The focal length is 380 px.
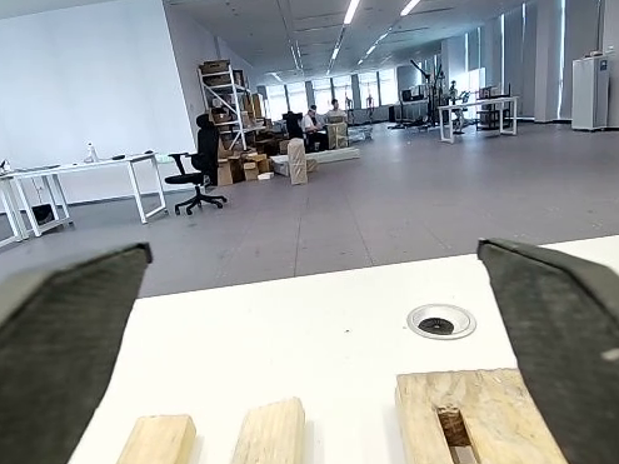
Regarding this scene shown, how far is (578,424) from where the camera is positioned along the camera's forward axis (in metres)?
0.058

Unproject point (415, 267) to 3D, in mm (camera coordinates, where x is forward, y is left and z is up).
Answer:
(471, -136, -45)

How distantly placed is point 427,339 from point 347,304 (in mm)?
106

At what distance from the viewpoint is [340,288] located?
44.5cm

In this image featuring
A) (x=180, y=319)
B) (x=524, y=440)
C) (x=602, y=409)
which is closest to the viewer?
(x=602, y=409)

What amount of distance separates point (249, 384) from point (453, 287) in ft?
0.790

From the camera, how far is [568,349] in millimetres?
60

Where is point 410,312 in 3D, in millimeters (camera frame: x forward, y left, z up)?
(373, -103, -81)

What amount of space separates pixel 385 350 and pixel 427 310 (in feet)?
0.257

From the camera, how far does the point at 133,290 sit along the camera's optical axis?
0.090 meters

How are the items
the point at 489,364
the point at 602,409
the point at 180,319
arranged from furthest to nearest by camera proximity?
the point at 180,319 > the point at 489,364 > the point at 602,409

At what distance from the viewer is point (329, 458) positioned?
0.219 meters

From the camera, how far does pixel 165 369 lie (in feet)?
1.129

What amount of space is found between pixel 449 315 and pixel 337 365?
0.412 ft

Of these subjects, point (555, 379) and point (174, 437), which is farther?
point (174, 437)

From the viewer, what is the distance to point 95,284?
7.7 centimetres

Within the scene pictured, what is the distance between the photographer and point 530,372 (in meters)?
0.071

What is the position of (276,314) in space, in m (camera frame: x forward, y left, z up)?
(0.410, 0.035, -0.089)

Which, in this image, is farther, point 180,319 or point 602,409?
point 180,319

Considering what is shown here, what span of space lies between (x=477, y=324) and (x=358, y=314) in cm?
11.5

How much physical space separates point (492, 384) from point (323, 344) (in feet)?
0.507

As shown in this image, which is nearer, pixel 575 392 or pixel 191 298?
pixel 575 392

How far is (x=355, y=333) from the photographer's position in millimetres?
352
